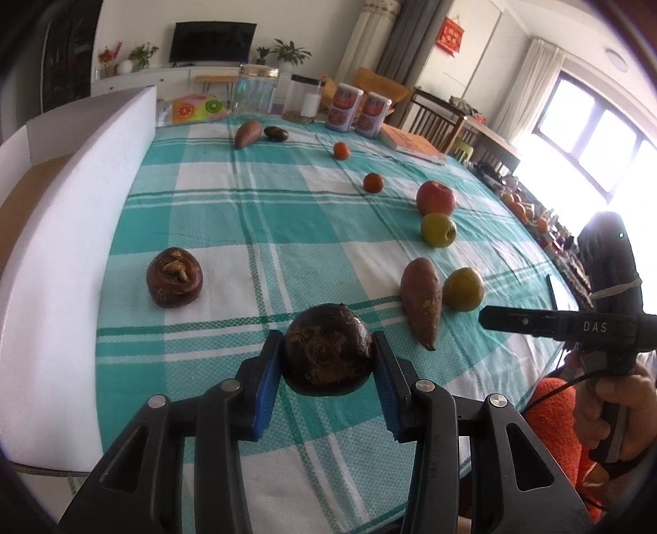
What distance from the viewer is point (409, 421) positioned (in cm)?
6.5

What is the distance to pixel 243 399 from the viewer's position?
7.2cm

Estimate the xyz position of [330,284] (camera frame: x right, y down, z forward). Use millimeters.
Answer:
(5, 11, 232)

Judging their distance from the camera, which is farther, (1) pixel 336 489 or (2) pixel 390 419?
(1) pixel 336 489

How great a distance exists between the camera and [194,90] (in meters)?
1.824

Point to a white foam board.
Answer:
(61,246)

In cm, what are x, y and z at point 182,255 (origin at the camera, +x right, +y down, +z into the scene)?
(-10.8, -1.3, 17.2)

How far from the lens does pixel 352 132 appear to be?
22.99 inches

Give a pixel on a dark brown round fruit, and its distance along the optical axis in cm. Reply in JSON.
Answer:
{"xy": [328, 349], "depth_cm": 10.1}

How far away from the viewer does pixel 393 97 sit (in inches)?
74.87

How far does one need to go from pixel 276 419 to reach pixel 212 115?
0.517m

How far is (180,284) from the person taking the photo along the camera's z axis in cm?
16.1

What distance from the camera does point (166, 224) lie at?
21.8cm

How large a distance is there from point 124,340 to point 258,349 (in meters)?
0.104

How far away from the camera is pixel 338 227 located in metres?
0.290

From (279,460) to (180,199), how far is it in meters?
0.271

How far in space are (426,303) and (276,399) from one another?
147 mm

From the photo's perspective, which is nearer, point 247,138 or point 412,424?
point 412,424

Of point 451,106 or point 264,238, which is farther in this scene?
point 451,106
